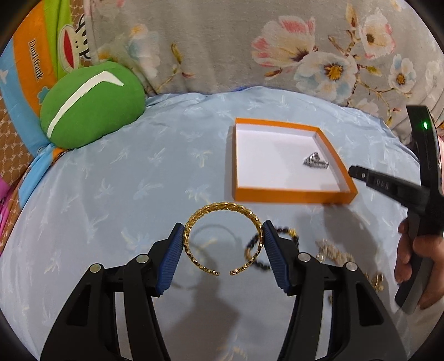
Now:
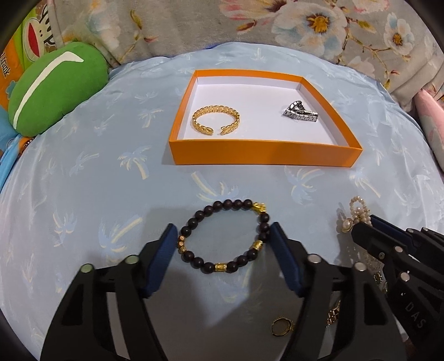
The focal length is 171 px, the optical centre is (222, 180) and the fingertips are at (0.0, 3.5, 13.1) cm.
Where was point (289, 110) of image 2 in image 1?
[309, 160]
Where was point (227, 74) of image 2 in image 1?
[261, 123]
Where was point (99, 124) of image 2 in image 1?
[153, 155]
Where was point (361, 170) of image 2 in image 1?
[357, 205]
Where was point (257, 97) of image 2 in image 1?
[284, 146]
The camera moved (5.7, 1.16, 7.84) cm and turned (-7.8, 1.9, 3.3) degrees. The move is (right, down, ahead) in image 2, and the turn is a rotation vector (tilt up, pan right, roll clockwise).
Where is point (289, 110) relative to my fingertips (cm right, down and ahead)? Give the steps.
Match in image 1: (309, 160)
Lens distortion: too large to triangulate
Estimated depth ~ 21.3 cm
Right of the camera ~ 9.6 cm
Down from the camera ~ -9.9 cm
From the fingertips = (right, down, depth) - fingertips = (9.6, -9.9, 21.3) - (0.0, 3.5, 13.1) = (9.6, -13.4, 8.2) cm
Between the fingers? no
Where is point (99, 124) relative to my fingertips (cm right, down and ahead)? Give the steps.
Match in image 1: (153, 155)
Lens distortion: too large to triangulate
Estimated depth ~ 22.4 cm
Right of the camera ~ -20.8 cm
Down from the camera ~ -9.5 cm
From the fingertips = (right, down, depth) - fingertips = (-20.8, -9.5, 22.4) - (0.0, 3.5, 13.1) = (-20.8, -13.0, 9.3) cm
Between the fingers? no
